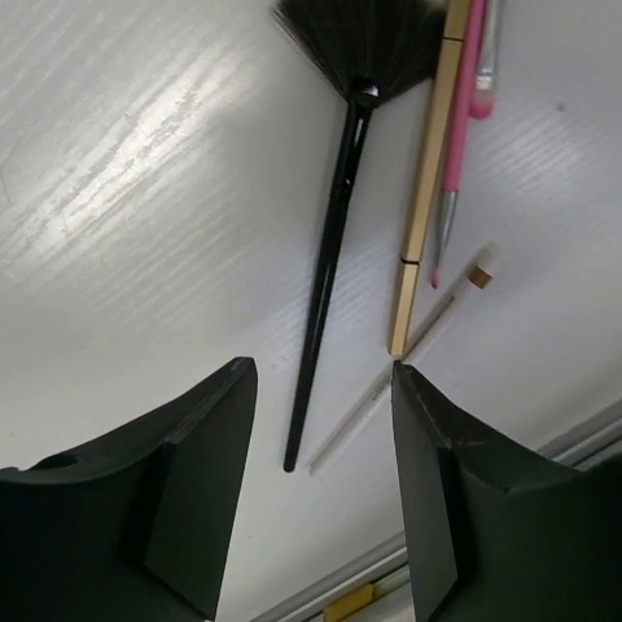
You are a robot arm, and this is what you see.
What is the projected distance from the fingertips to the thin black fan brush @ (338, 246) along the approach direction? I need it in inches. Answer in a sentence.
The gripper's remaining advance to be level with the thin black fan brush @ (338, 246) is 2 in.
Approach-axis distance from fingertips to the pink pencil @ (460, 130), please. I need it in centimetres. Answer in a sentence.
The along-axis distance from the fingertips to the pink pencil @ (460, 130) works out to 7 cm.
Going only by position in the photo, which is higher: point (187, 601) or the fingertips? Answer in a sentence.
The fingertips are higher in the photo.
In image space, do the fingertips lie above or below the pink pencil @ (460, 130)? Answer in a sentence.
In the picture, the fingertips are below the pink pencil @ (460, 130).
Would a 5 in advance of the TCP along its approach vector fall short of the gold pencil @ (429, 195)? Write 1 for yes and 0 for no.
0
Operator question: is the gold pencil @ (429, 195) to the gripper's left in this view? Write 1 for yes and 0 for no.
0
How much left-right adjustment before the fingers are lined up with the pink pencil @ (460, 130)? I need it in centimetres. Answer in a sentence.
The left/right displacement of the pink pencil @ (460, 130) relative to the tool tip is 5 cm to the right.
